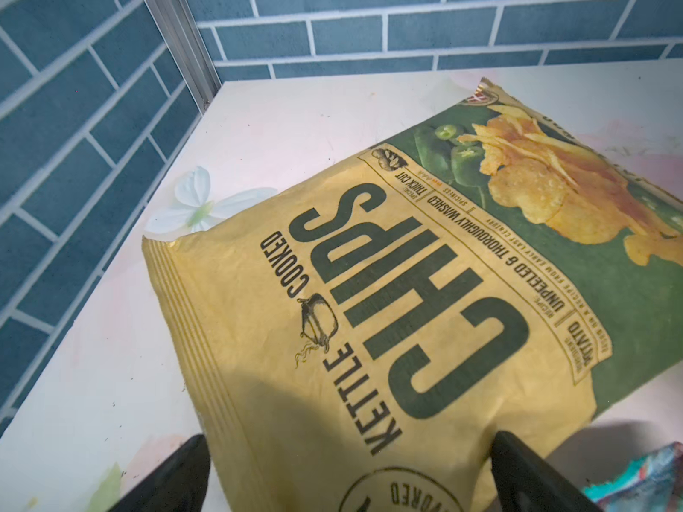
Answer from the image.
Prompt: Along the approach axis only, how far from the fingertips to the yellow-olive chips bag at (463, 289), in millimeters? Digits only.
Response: 38

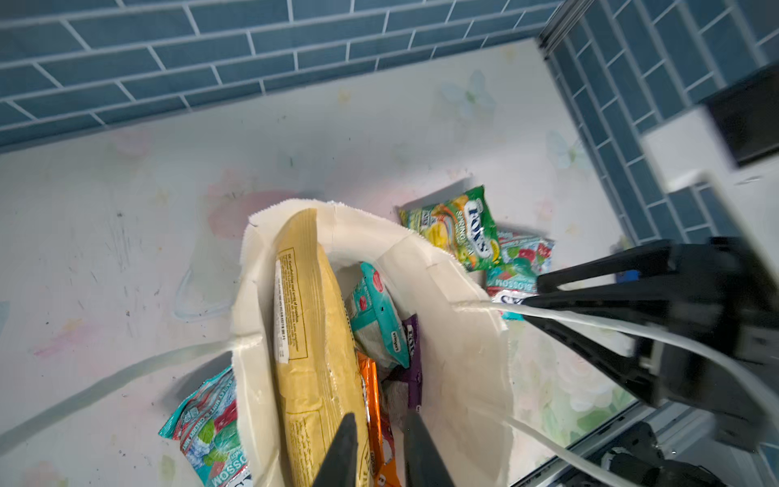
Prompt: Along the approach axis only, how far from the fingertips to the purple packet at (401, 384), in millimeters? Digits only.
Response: 171

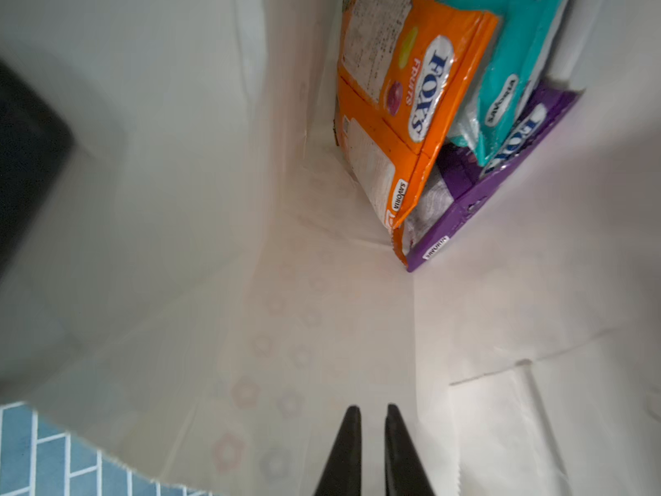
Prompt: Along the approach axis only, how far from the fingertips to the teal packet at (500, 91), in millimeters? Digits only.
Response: 92

